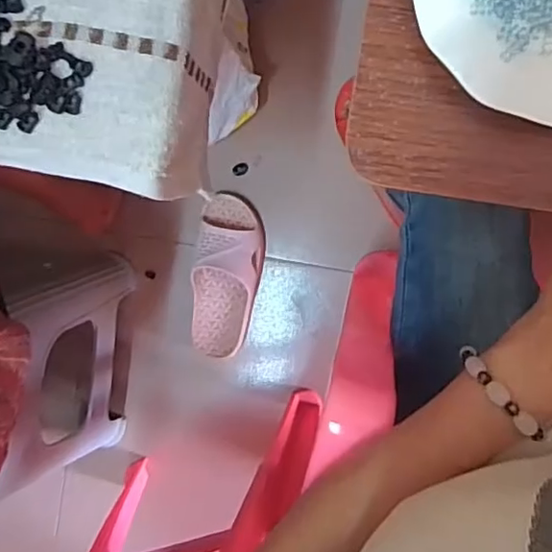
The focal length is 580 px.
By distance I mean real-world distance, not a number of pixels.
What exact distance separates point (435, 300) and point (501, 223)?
0.246 ft

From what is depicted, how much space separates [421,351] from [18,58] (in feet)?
1.166

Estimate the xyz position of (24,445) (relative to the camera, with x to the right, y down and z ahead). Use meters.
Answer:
(-0.279, 0.187, 0.680)

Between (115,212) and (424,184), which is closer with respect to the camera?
(424,184)

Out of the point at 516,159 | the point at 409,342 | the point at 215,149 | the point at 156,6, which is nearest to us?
the point at 516,159

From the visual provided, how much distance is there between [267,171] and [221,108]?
0.425 feet

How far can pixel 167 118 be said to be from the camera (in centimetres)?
39.1

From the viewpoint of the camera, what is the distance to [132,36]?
1.260 ft

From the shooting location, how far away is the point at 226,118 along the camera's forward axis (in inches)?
31.50

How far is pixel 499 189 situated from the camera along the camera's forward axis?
343mm

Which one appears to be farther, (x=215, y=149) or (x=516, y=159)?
(x=215, y=149)

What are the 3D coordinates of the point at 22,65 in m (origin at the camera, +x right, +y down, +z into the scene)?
(-0.167, -0.140, 0.383)

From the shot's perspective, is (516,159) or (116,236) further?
(116,236)

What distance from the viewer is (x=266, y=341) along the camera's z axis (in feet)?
2.869

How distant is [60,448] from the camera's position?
2.498ft

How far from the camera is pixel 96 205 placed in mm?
824

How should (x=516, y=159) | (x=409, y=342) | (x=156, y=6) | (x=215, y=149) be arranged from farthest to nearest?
(x=215, y=149) → (x=409, y=342) → (x=156, y=6) → (x=516, y=159)

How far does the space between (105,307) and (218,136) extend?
11.22 inches

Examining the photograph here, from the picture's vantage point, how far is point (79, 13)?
38.8cm

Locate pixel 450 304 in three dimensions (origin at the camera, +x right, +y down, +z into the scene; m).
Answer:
(0.131, 0.020, 0.432)

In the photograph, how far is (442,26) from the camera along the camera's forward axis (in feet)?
1.043

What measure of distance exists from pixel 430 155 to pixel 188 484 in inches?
26.10

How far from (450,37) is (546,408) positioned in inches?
8.38
